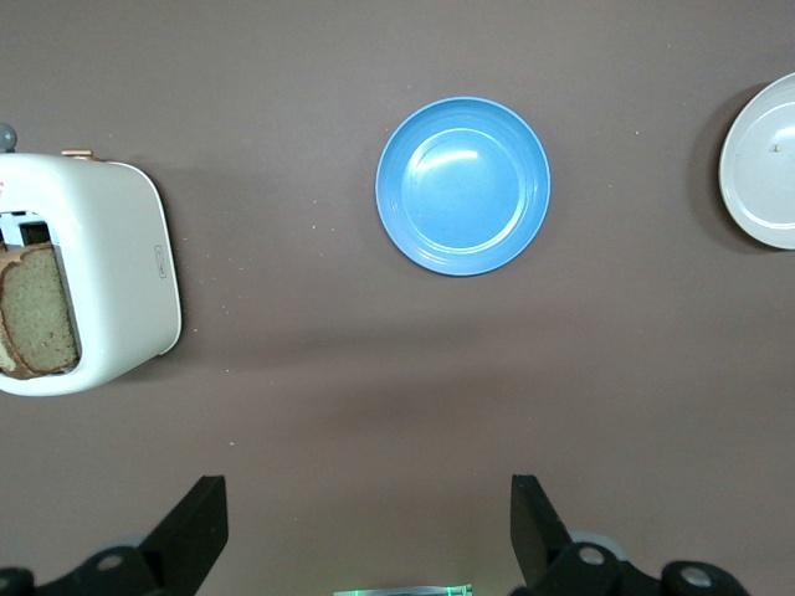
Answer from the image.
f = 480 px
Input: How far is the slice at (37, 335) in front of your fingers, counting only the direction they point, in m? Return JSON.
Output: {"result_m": 0.245}
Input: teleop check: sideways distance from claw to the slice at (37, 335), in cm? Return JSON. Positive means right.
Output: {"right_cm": -30.1}
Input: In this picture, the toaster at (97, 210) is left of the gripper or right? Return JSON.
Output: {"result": "left"}
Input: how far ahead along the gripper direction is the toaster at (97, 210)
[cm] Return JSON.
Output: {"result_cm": 28.9}
